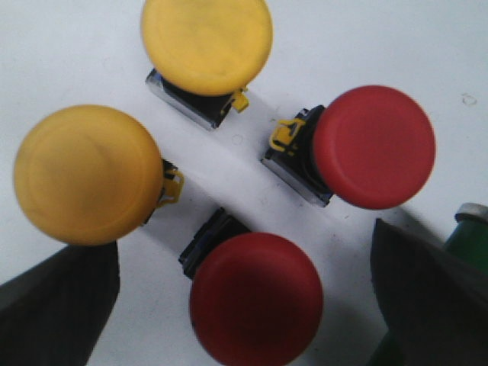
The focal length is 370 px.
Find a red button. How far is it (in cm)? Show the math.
Location: (375, 141)
Endpoints: (331, 104), (418, 190)
Apparent span = sqrt((418 - 331)**2 + (190 - 104)**2) = 122 px
Actual span ~ 3.8 cm
Depth = focal length * actual span / apparent span = 370 * 3.8 / 122 = 11.5 cm
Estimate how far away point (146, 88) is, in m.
0.176
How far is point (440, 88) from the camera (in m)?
0.200
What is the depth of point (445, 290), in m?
0.075
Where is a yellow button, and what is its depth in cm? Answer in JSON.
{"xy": [88, 171], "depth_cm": 9.9}
